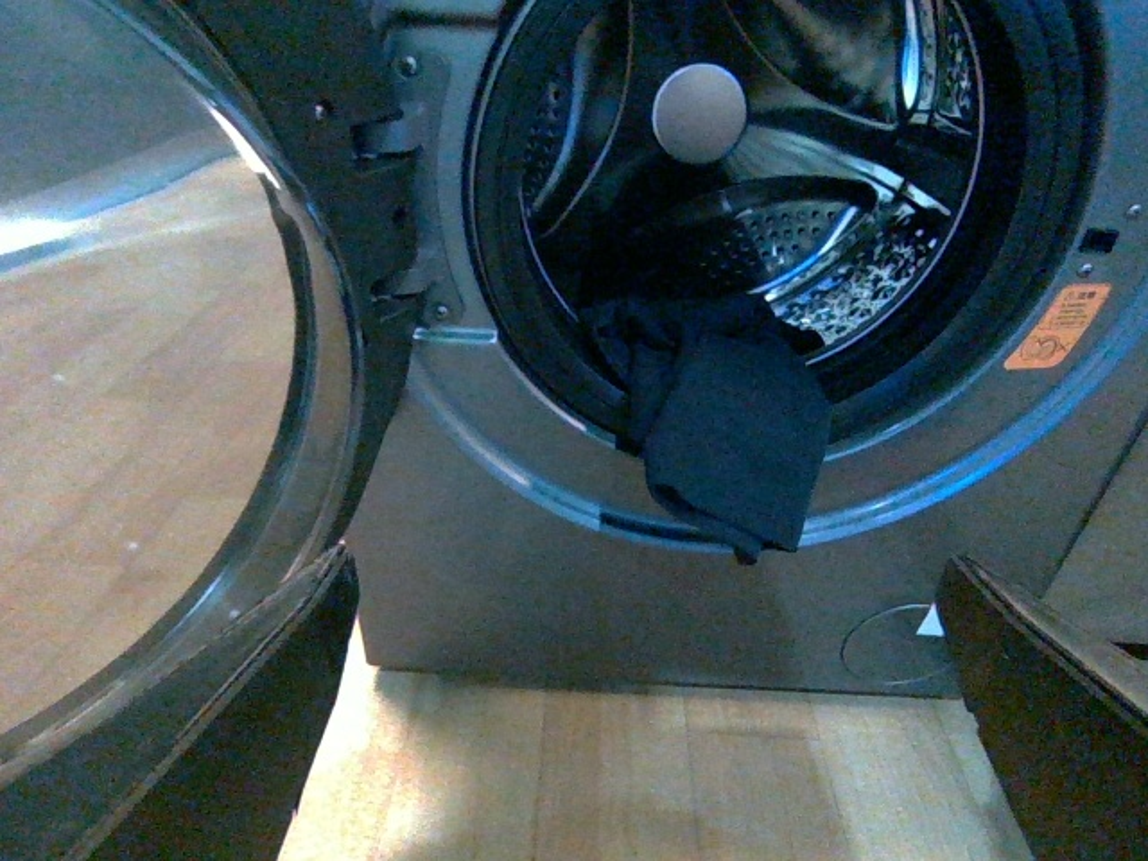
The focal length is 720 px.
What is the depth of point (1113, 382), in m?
0.485
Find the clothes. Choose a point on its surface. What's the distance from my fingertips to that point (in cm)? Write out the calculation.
Where the fingertips would meet: at (645, 571), depth ~ 10.2 cm
Clothes: at (729, 438), depth ~ 51.4 cm
Ahead = object depth - fingertip depth = 51.4 - 10.2 = 41.2 cm
Right of the fingertips ~ 10.2 cm
Down from the fingertips ~ -2.0 cm
Total distance = sqrt(ahead**2 + right**2 + down**2) = sqrt(41.2**2 + 10.2**2 + (-2.0)**2) = 42.5 cm
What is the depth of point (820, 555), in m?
0.582
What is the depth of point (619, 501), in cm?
56.3
